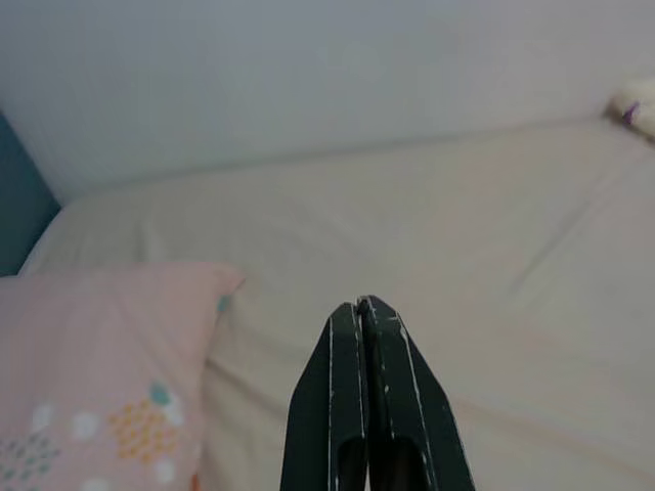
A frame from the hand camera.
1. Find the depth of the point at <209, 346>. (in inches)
approximately 20.0 in
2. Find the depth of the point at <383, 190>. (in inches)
approximately 31.3 in
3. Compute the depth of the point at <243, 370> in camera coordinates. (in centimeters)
approximately 52.0 cm
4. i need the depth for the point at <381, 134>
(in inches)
approximately 35.6 in
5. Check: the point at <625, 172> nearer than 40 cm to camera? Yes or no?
no
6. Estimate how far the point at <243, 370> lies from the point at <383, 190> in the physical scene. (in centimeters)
approximately 43.1 cm
